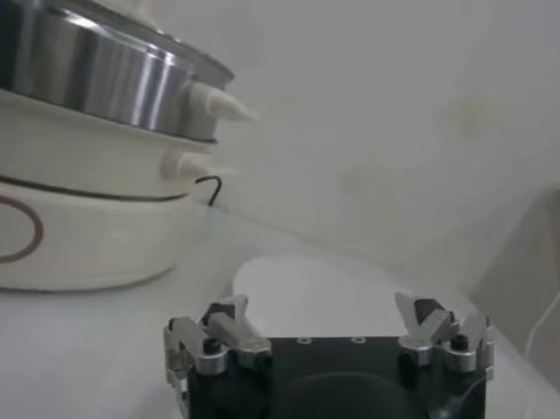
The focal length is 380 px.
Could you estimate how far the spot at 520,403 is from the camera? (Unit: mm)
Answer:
334 millimeters.
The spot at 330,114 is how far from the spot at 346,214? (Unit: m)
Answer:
0.194 meters.
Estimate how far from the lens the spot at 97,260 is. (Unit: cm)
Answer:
31.7 centimeters.
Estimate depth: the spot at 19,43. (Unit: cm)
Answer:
24.8 centimeters.
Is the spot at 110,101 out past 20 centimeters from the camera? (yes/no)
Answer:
Yes.
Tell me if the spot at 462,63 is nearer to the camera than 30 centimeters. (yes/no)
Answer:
No.
